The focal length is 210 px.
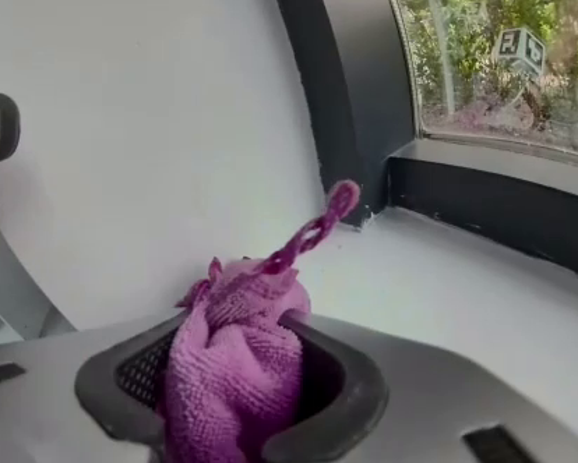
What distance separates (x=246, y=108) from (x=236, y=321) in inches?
5.33

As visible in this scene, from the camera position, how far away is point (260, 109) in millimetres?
140

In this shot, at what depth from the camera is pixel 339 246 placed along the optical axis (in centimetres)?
18.9

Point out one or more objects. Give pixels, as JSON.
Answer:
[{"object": "cloth", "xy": [233, 389]}]

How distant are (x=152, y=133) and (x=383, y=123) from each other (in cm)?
18.0

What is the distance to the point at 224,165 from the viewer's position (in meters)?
0.139

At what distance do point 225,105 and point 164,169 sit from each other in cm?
6.2

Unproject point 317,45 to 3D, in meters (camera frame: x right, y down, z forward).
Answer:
(0.028, -0.130, 0.119)

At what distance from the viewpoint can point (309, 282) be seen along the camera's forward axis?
0.165 metres

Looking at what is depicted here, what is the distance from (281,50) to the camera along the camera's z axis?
0.429 ft

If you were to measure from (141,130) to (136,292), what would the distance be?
4.60 inches

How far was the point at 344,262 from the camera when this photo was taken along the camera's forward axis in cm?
17.3

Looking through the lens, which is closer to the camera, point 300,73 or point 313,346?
point 313,346

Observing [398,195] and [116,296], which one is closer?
[116,296]

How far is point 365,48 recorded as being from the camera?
0.419 feet

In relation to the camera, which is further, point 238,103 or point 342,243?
point 342,243

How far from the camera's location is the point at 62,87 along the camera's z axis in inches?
2.26

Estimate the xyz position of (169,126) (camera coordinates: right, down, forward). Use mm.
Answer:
(-73, -66, 107)
